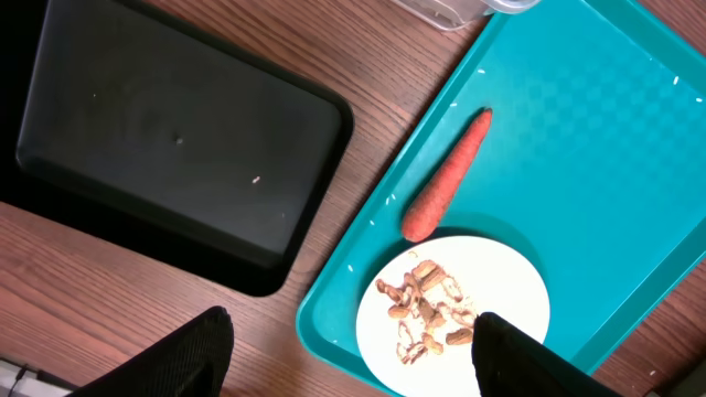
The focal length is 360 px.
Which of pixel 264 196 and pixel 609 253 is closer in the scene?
pixel 264 196

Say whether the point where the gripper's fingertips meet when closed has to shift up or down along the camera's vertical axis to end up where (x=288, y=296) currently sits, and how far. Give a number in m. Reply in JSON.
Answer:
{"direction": "down", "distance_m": 0.062}

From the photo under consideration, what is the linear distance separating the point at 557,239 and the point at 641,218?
0.270 ft

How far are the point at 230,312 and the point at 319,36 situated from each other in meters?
0.27

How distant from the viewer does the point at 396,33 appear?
0.963 ft

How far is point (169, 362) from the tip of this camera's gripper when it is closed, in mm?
45

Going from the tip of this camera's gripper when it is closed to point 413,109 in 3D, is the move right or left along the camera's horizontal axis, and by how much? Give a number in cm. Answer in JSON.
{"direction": "right", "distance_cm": 5.2}

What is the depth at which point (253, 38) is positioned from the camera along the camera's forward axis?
0.957ft

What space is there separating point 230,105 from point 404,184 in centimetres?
16.6

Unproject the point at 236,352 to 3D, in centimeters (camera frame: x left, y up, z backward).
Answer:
(12.3, -16.0, -37.2)

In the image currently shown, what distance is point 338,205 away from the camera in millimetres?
332

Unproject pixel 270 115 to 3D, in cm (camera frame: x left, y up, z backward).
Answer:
(7.1, 7.2, -30.6)

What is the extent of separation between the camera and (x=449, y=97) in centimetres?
30.4

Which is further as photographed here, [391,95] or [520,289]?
[520,289]

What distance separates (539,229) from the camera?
341mm

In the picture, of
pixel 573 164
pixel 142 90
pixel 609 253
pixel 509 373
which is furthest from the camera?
pixel 609 253

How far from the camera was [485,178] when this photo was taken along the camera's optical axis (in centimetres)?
32.6

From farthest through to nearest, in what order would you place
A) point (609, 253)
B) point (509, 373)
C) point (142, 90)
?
point (609, 253) → point (142, 90) → point (509, 373)

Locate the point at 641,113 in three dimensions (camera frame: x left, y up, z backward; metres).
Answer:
(-0.254, 0.077, -0.314)

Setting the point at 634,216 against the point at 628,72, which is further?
the point at 634,216

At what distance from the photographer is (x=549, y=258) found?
1.148 ft

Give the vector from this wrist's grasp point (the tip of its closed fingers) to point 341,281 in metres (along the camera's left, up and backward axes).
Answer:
(0.012, -0.047, -0.256)

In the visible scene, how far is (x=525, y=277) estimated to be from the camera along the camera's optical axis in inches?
13.26

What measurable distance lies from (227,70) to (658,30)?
1.151ft

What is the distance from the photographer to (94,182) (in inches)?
12.52

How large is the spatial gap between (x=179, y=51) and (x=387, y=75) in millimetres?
172

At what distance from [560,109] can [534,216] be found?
99 mm
